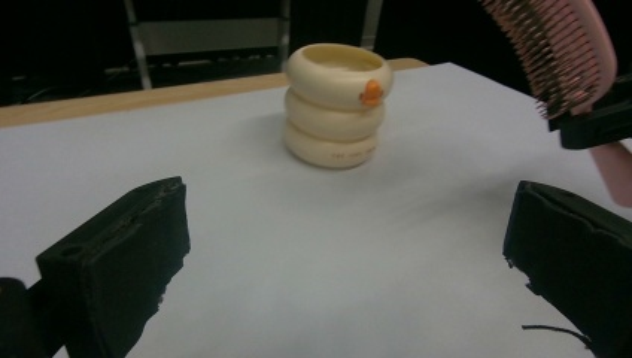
Prompt: I want to know how far the spot at [412, 302] is from the camera.
Response: Approximately 22.0 centimeters.

Prompt: The spot at [228, 278] — depth?
Response: 22.0 centimeters from the camera.

Prompt: For the spot at [298, 23] and the spot at [303, 246], which is farther from the camera?
Response: The spot at [298, 23] is the farther one.

